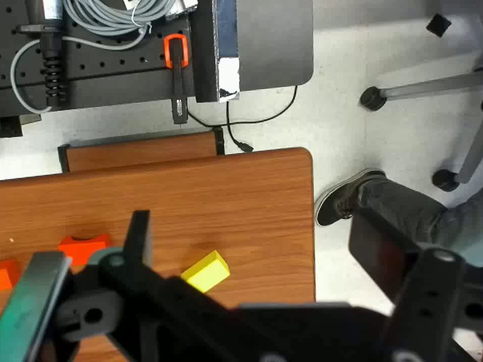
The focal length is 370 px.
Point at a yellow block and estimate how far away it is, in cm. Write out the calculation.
Position in the image: (209, 272)
Opposite edges: (198, 262), (215, 285)
Span in pixels = √((215 − 198)² + (285 − 262)²) = 29 px
Physical span ≈ 3.8 cm
Depth = focal length × physical span / span in pixels = 370 × 3.8 / 29 = 48.5 cm
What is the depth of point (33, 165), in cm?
123.1
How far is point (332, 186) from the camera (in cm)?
127.3
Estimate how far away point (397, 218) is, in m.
0.894
